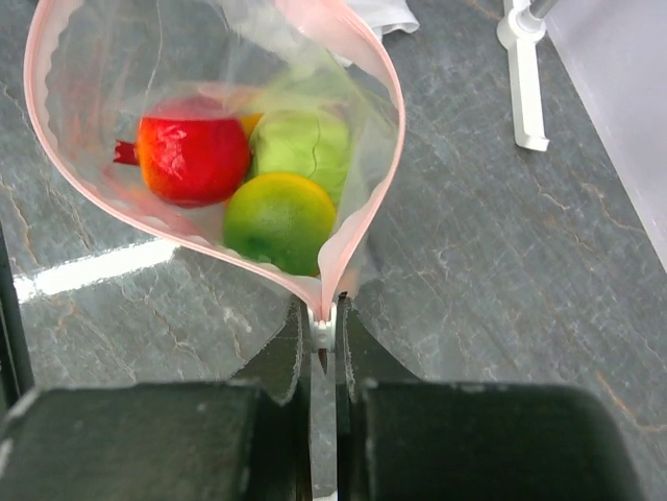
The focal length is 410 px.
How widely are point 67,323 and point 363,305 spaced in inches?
10.75

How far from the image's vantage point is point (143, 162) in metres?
0.26

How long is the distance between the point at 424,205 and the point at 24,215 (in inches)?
15.73

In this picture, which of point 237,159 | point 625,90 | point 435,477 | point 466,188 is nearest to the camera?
point 435,477

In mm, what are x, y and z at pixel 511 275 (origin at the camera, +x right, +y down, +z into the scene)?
(207, 27, 469)

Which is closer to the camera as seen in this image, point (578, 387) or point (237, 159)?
point (237, 159)

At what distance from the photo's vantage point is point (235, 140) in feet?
0.88

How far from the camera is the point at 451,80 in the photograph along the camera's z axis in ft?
1.70

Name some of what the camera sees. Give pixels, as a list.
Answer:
- pink zipper [400, 104]

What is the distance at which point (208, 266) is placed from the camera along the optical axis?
39.4 cm

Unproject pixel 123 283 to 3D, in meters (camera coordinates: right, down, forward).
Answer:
(-0.192, 0.029, 0.373)

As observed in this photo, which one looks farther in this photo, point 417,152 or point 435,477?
point 417,152

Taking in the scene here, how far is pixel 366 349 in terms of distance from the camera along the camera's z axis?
0.10 m

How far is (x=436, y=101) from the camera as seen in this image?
1.658 ft

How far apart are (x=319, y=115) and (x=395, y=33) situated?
1.075ft

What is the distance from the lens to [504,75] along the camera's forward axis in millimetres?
542

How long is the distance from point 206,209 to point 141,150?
0.05 m

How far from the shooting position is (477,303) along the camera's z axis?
1.477 ft
